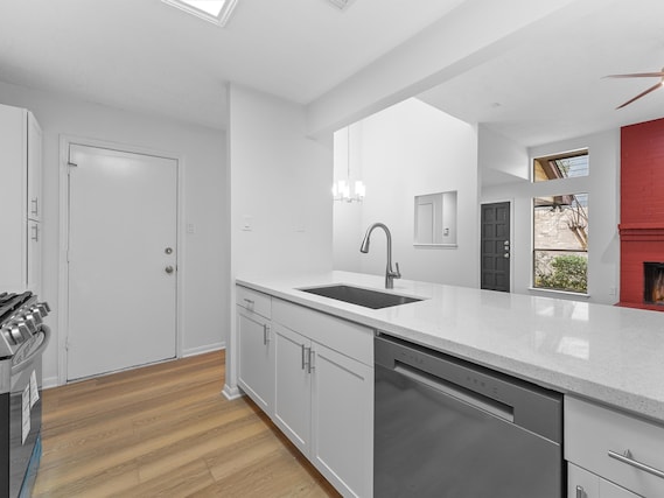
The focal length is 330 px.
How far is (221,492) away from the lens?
1580mm

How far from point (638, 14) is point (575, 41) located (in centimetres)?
40

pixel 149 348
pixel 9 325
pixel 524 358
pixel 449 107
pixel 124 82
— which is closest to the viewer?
pixel 524 358

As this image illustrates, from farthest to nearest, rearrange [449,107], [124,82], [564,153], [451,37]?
[564,153] → [449,107] → [124,82] → [451,37]

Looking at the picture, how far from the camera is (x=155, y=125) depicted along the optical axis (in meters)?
3.25

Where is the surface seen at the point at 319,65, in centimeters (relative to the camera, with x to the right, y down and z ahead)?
(-8, -126, 230)

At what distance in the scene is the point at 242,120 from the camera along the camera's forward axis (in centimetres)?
261

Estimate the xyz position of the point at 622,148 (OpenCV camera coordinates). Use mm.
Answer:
(4089, -1409, 4470)

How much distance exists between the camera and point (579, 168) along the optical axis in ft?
16.7

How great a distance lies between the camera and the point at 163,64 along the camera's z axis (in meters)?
2.34

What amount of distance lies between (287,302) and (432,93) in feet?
9.98

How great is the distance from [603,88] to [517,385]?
3.99 metres

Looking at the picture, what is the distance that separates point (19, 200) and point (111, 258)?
0.87m

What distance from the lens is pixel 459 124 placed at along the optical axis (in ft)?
15.5

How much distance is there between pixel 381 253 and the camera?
6064mm

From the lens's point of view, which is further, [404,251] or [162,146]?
[404,251]

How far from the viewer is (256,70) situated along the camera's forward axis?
2383mm

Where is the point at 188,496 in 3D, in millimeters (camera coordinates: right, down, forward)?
(-658, 1143, 1569)

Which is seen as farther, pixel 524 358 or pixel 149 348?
pixel 149 348

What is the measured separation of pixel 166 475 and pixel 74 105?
2.90 metres

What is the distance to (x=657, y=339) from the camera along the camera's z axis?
0.89 meters

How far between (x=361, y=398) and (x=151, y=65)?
2537mm

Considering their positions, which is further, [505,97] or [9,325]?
[505,97]
